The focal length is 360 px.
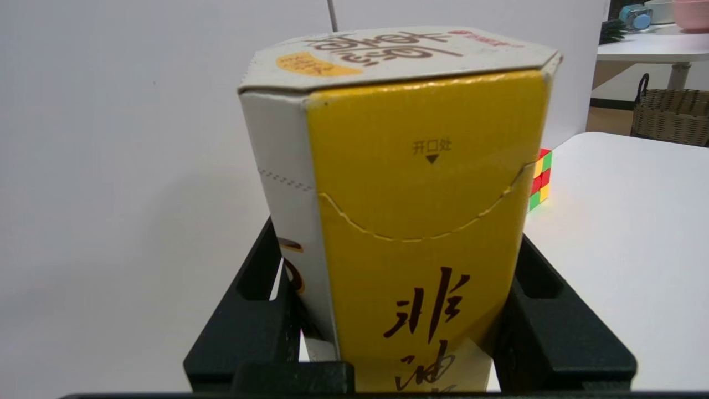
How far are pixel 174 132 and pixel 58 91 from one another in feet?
0.18

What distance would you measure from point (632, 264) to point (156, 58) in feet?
1.28

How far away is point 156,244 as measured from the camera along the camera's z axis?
226mm

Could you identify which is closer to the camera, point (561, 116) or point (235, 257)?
point (235, 257)

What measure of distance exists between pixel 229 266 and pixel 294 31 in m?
0.17

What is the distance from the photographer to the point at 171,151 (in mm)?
215

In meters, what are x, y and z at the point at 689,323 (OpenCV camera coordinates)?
(0.239, 0.089, 0.251)

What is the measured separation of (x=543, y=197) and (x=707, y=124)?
4.475 ft

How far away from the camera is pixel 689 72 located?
6.008 feet

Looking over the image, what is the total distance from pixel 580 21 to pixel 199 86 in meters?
0.49

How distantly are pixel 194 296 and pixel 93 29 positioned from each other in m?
0.17

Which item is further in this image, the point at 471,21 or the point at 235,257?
the point at 471,21

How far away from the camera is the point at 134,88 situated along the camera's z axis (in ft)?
0.64

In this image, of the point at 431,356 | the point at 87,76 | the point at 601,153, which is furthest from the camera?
the point at 601,153

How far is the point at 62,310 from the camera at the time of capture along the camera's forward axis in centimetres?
20.3

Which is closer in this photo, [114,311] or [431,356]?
[431,356]

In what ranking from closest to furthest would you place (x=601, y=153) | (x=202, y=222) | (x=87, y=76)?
1. (x=87, y=76)
2. (x=202, y=222)
3. (x=601, y=153)

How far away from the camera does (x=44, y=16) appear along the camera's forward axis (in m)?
0.17

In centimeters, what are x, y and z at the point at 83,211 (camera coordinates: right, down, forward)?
(-14.8, 0.8, 19.6)

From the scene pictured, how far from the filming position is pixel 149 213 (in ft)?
0.71

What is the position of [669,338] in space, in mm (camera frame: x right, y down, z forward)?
(219, 97, 244)

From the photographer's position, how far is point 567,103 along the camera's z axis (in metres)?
0.50

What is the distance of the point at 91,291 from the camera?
0.21m
